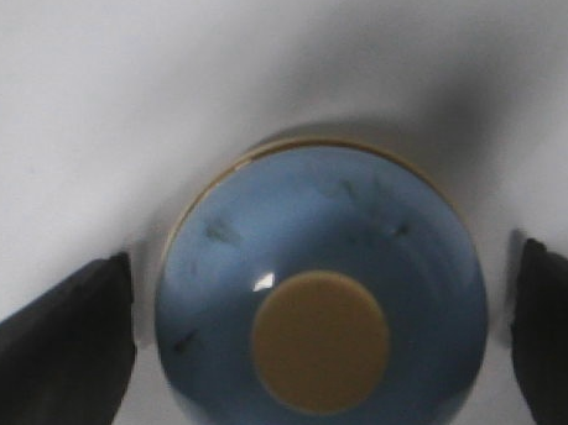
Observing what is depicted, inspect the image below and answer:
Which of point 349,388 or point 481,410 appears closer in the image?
point 349,388

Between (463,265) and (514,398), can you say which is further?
(514,398)

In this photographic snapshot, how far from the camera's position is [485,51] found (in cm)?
12.2

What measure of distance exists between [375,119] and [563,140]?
0.04m

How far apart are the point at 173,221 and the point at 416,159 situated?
0.172 feet

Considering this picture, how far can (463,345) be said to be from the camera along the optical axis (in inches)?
3.79

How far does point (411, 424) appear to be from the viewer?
94 mm

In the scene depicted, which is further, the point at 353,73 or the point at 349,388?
the point at 353,73

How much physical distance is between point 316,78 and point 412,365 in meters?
0.06

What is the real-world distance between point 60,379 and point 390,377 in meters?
0.05

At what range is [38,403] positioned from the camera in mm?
83

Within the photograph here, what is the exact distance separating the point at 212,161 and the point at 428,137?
4.6 centimetres

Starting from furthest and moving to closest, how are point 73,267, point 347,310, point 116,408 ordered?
point 73,267 → point 116,408 → point 347,310

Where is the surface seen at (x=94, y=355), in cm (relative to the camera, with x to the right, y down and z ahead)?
(-2.9, 2.2, 10.0)

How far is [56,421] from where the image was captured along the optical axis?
0.09 meters

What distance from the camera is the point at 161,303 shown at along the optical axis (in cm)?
10.3

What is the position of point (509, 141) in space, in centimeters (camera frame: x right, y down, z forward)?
(4.7, -1.5, 12.3)

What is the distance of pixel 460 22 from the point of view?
0.12 m

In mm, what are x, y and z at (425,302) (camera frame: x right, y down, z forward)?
(21, 13, 92)

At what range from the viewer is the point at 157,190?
13.0 cm

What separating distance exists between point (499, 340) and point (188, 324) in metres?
0.07

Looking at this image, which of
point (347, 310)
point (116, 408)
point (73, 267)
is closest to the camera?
point (347, 310)

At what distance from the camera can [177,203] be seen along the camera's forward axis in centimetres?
12.9
